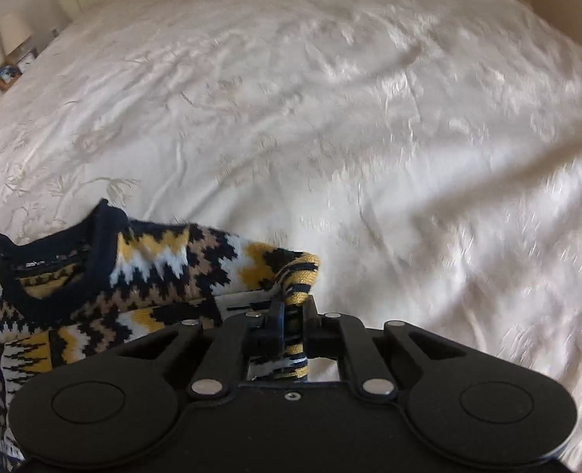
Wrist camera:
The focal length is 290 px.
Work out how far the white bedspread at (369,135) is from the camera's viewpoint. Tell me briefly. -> Approximately 21.4 cm.
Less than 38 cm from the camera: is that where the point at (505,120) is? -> yes
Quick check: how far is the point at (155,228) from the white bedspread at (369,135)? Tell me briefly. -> Looks like 17.7 cm.
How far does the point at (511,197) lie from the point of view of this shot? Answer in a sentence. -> The depth is 17.1 cm.
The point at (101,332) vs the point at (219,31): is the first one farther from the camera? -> no
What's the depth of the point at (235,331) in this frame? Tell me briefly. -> Estimated at 8.5 cm.
